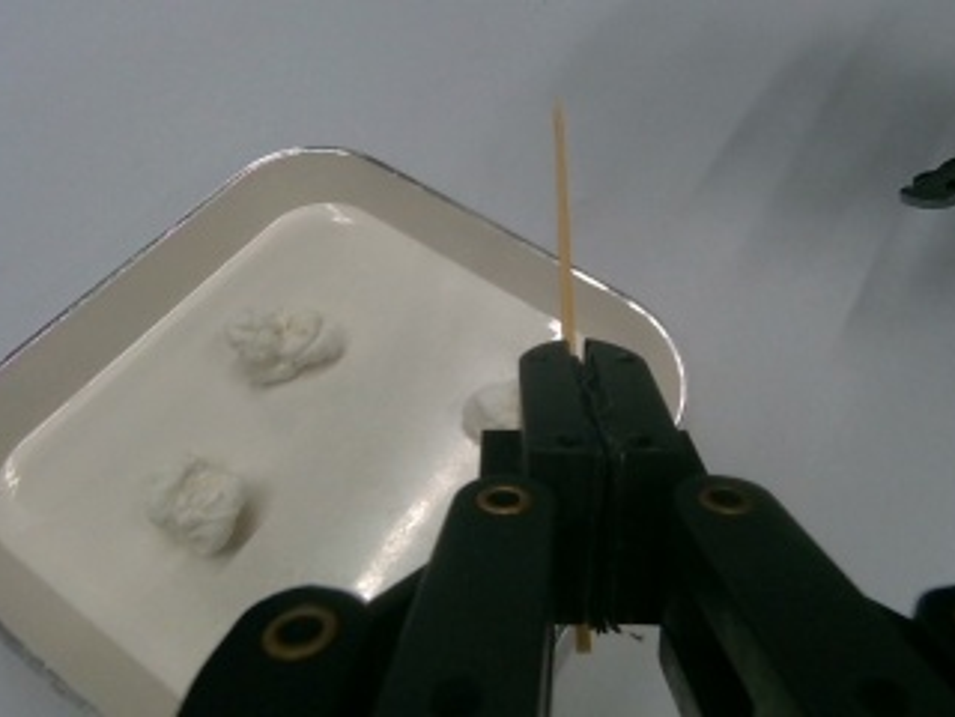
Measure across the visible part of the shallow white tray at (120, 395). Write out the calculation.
Physical span ~ 15.2 cm
Opposite edges: (0, 632), (501, 231)
Span in the image = sqrt((501 - 0)**2 + (632 - 231)**2) = 642 px
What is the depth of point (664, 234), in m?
0.222
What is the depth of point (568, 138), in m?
0.243
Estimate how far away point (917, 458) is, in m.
0.185
